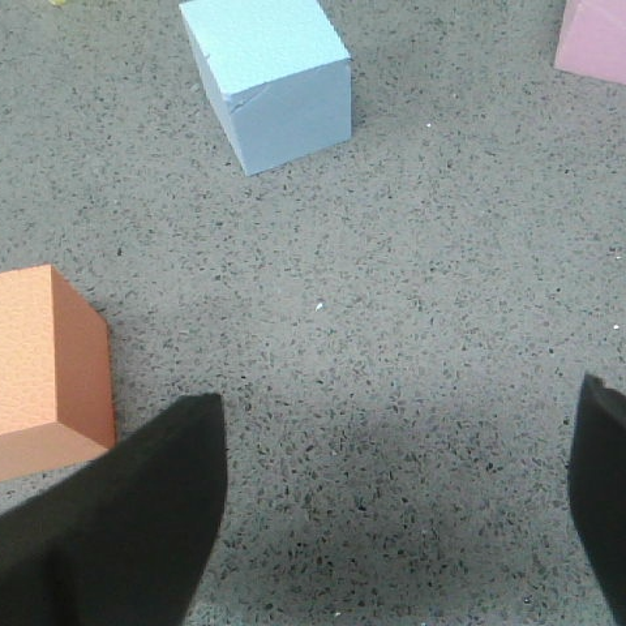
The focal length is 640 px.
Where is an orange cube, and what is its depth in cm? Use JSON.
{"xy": [46, 361], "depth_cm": 22.1}
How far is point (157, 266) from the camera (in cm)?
30.5
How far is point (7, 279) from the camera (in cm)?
23.2
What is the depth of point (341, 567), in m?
0.255
